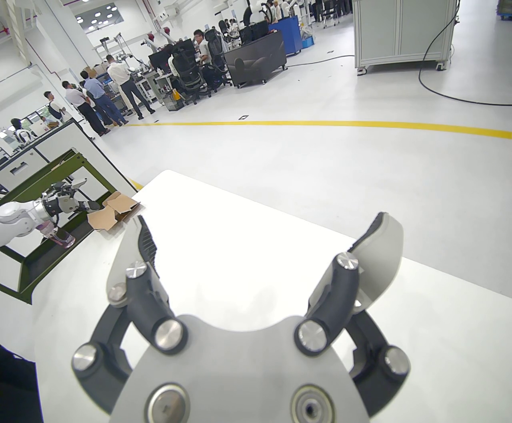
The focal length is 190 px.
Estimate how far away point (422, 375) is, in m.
0.183
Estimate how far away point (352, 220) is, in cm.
104.3
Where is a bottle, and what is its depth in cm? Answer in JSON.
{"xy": [49, 229], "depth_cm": 81.0}
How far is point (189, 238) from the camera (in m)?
0.456
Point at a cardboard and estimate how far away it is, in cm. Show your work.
Position in the image: (120, 206)
Endpoints: (93, 227), (129, 197)
Size in the image = √((129 - 93)² + (227 - 197)²) = 47 px
True size ≈ 13.8 cm
Depth = focal length × true size / size in the image = 190 × 13.8 / 47 = 55.8 cm
